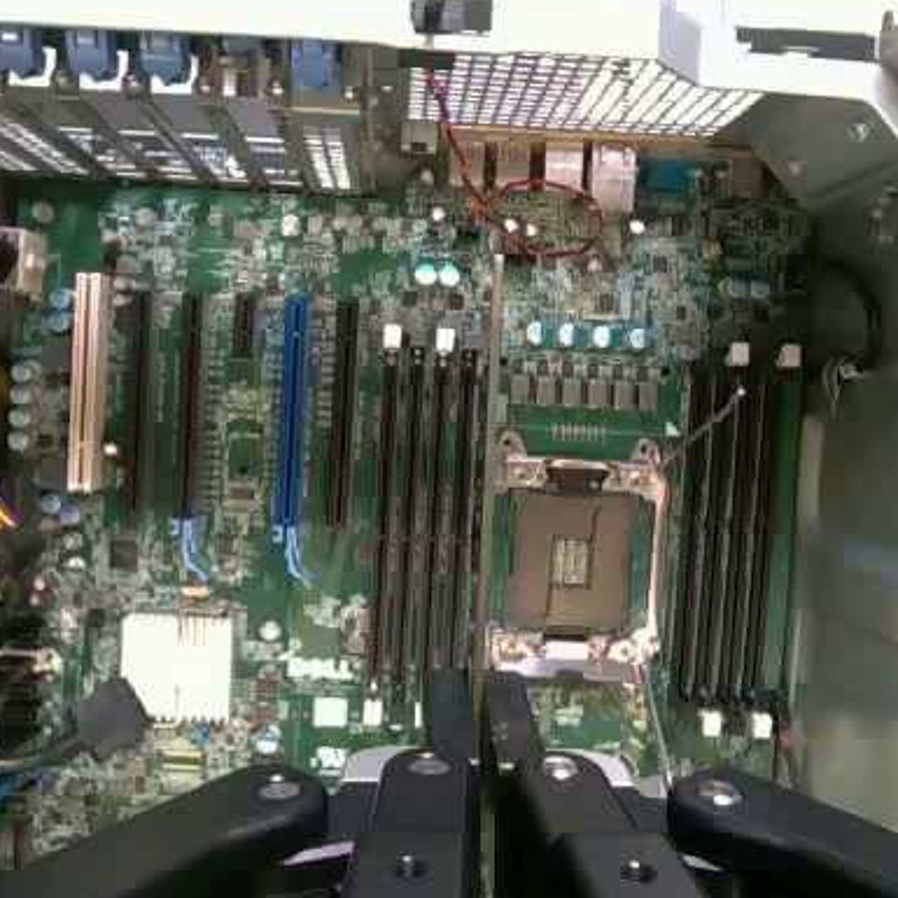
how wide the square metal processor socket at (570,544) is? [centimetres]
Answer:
roughly 4.9 centimetres
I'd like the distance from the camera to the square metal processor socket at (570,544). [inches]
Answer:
roughly 14.7 inches
